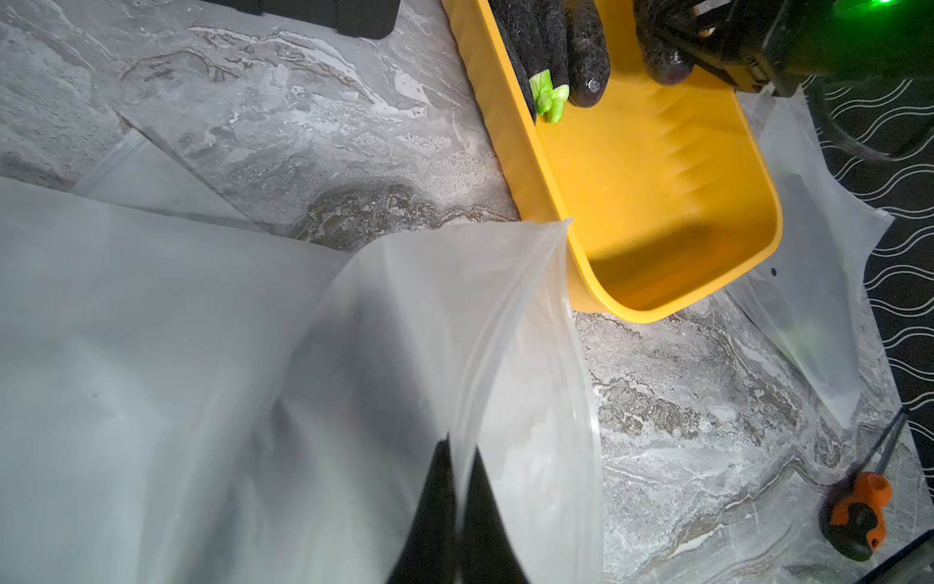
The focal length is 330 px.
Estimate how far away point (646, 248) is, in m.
0.329
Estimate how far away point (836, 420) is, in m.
0.385
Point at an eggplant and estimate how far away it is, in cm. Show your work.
Pixel: (588, 55)
Edges: (568, 54), (607, 51)
Apparent size = sqrt((607 - 568)**2 + (54 - 51)**2) = 39 px
Actual size ~ 3.7 cm
Depth = focal length * actual size / apparent size = 330 * 3.7 / 39 = 31.3 cm
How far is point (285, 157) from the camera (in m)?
0.230
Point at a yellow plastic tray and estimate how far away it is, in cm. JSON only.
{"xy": [647, 165], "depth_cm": 35.5}
